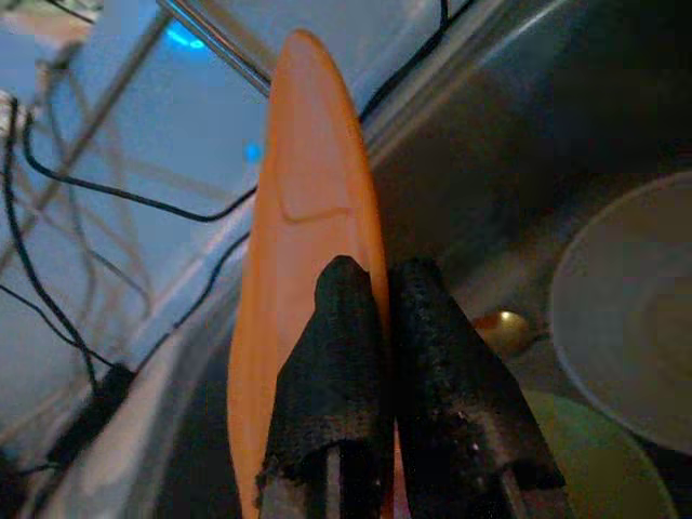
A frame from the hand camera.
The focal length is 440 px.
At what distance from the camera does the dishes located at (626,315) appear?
about 11.9in
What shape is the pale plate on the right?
Round
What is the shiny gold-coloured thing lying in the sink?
It looks like a spoon.
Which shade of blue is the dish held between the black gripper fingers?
Orange
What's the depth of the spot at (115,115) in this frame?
about 15.8in
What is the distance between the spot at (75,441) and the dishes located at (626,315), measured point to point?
about 23.3in
